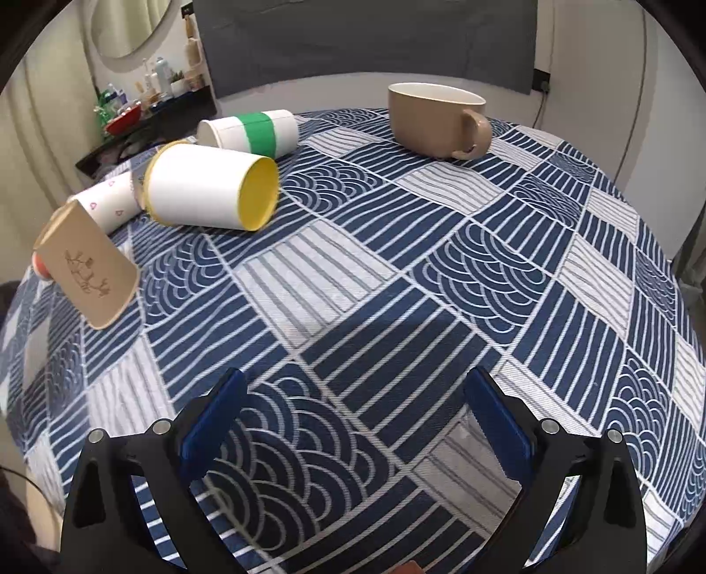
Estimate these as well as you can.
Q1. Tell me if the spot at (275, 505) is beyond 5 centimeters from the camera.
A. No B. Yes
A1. B

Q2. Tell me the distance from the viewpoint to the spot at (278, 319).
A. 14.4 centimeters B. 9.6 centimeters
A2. A

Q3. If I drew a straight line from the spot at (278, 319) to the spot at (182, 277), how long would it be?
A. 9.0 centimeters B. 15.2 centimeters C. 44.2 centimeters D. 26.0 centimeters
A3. A

